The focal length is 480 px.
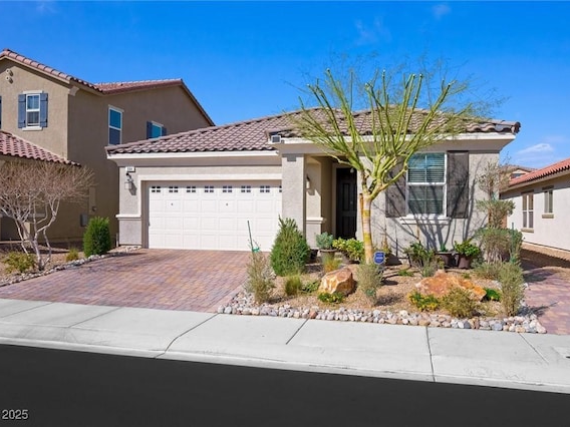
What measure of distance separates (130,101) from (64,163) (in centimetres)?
517

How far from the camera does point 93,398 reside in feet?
15.9

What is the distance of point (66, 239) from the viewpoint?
1857cm

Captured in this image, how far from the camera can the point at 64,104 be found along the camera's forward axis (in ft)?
60.3

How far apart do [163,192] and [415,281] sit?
30.1ft

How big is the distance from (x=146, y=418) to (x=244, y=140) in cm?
1218

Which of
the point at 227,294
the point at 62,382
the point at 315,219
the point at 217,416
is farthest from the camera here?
the point at 315,219

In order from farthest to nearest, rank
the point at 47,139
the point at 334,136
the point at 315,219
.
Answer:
the point at 47,139, the point at 315,219, the point at 334,136

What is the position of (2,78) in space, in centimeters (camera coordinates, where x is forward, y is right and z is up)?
(1944, -1126, 539)

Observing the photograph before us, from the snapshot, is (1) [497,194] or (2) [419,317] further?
(1) [497,194]

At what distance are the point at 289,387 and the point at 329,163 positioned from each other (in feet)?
36.2

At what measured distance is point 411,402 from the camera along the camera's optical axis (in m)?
4.81

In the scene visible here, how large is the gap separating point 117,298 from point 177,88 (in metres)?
17.2

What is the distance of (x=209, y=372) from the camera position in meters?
5.73

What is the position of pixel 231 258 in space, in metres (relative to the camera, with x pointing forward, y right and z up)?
(14.10, -1.56, -1.30)

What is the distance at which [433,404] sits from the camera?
4753 millimetres

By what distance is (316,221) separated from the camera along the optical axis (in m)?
14.4

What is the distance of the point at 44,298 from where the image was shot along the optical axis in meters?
9.70

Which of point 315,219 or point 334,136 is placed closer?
point 334,136

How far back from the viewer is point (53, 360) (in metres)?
6.16

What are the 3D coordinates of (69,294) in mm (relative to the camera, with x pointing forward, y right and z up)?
(9998, -4423, -1661)

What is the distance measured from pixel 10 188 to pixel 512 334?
11.8 meters

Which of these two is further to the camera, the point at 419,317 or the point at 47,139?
the point at 47,139
